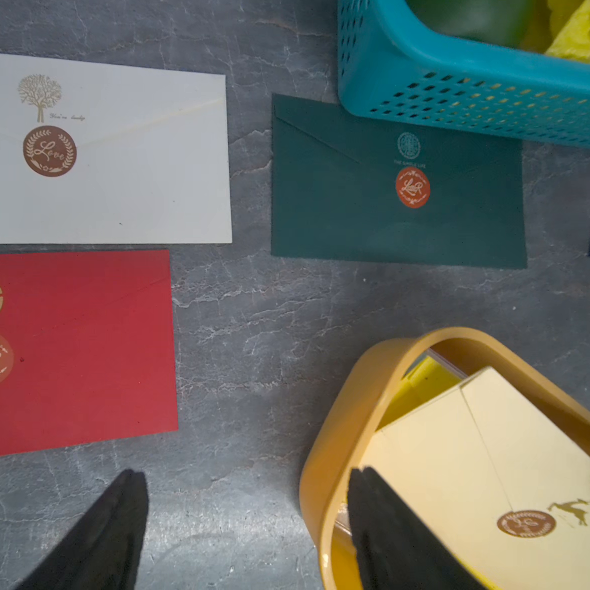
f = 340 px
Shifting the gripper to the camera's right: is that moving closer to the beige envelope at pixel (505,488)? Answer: yes
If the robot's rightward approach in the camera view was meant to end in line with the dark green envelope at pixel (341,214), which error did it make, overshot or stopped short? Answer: stopped short
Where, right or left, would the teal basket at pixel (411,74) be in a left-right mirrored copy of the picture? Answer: left
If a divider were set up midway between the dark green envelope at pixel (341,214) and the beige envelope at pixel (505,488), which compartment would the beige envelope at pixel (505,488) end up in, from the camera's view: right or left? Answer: right
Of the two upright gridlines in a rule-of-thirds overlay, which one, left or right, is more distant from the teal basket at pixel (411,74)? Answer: left
